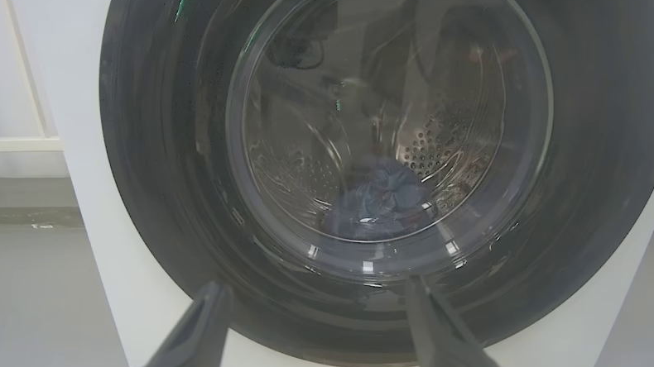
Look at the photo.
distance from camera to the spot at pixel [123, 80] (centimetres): 31.9
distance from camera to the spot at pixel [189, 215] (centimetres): 37.4
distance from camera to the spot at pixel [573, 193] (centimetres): 37.8
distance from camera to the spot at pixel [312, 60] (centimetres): 38.4
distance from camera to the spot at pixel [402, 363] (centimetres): 42.7
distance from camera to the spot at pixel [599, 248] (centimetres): 38.3
